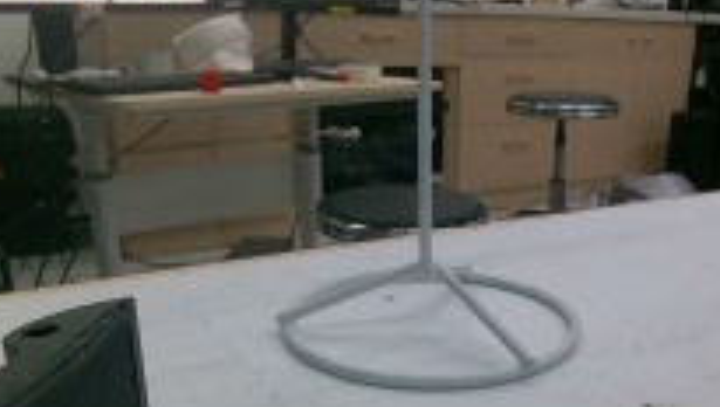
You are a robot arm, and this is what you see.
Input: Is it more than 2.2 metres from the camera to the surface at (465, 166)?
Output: yes
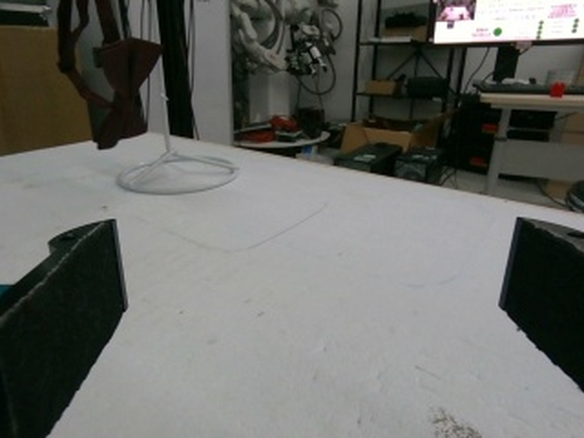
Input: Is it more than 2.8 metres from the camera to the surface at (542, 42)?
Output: no
